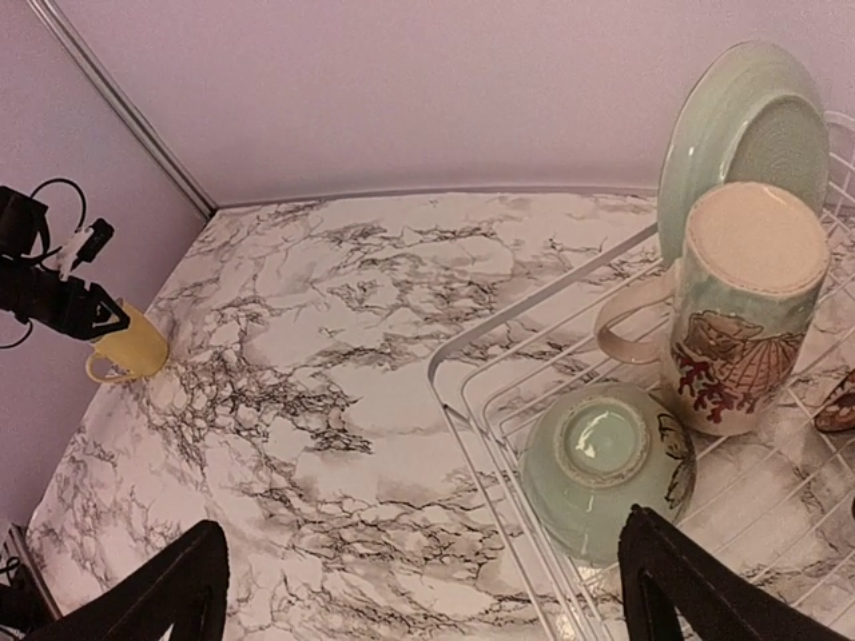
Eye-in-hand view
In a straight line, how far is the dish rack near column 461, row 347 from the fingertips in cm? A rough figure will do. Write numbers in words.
thirty-one centimetres
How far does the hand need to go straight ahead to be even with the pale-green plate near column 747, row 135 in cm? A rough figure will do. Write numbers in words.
seventeen centimetres
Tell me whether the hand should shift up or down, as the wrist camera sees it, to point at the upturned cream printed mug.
up
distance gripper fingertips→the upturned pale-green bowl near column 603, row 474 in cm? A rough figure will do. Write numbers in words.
sixteen centimetres
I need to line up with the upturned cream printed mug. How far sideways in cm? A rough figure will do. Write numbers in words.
right: fifteen centimetres
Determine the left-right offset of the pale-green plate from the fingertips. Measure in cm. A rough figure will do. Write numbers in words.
right: nineteen centimetres
